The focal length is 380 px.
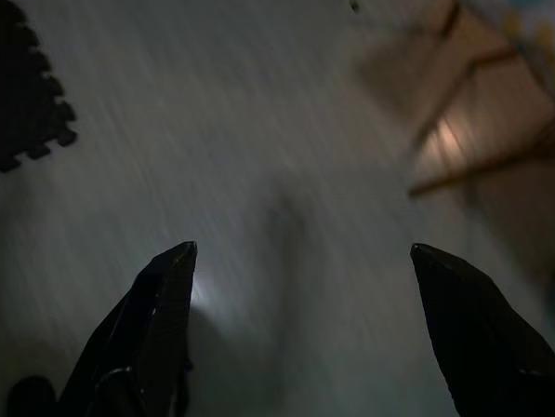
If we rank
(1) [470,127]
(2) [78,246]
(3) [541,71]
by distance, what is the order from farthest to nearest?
(1) [470,127] → (2) [78,246] → (3) [541,71]

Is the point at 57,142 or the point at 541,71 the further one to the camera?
the point at 57,142

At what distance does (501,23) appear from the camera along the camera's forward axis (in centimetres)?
30.8

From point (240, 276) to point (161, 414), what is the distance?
640 mm

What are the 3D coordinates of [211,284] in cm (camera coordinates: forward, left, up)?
(70.0, 12.2, -14.0)

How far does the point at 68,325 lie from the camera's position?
651 mm

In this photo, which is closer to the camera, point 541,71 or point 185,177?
point 541,71

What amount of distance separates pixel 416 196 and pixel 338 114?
0.24 m

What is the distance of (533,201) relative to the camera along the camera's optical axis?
2.849ft

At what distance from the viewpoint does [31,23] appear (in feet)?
2.40

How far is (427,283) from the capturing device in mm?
103

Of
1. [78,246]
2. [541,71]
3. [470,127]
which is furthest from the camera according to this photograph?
[470,127]

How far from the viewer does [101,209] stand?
2.260 feet

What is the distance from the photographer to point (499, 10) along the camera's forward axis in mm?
297

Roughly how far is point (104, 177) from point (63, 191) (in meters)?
0.08

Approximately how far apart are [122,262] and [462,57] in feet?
2.82

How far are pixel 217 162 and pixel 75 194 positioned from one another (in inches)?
10.43

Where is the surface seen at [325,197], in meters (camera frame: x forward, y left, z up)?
(0.763, -0.097, 0.021)

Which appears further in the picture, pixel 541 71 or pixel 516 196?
pixel 516 196

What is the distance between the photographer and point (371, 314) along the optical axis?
0.73 meters

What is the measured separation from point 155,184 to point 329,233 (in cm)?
34.8

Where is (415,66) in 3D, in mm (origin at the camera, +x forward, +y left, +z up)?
(858, -313, 323)

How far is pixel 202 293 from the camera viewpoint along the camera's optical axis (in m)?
0.69
